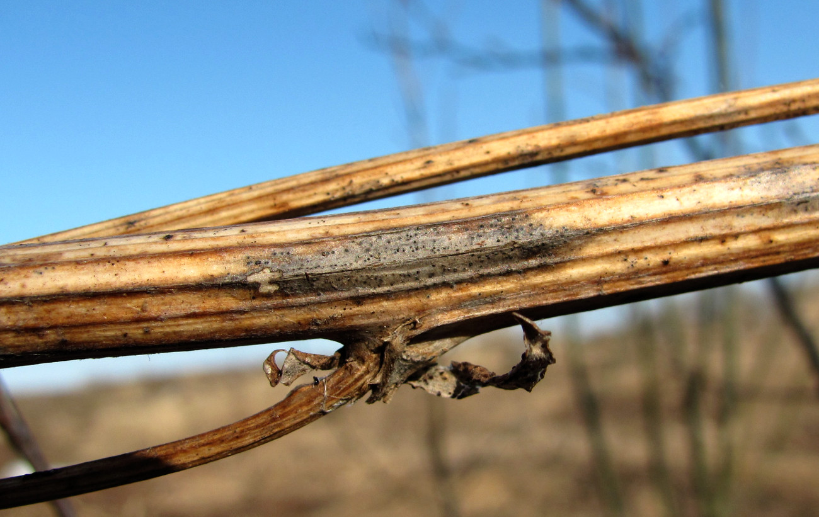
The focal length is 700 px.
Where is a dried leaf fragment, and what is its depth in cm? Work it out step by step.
Pixel: (484, 376)
Edges: (412, 386), (549, 350)
Apparent span = √((549 - 412)² + (386 - 350)²) = 142 px
Physical span ≈ 1.4 cm
Distance from the camera = focal length · physical span / apparent span = 700 · 1.4 / 142 = 6.9 cm
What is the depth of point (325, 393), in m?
0.066
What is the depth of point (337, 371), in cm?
6.8
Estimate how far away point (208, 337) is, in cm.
6.3
